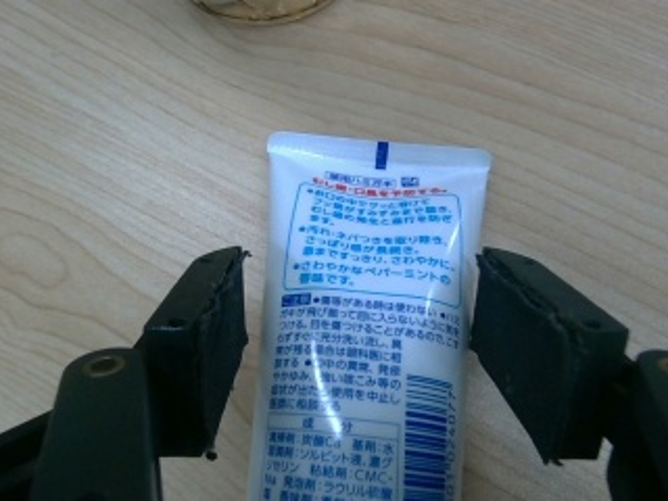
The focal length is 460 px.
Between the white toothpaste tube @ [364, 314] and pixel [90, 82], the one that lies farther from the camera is pixel [90, 82].
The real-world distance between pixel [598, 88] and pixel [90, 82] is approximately 16.1 cm.
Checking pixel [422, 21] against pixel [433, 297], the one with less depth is pixel [433, 297].
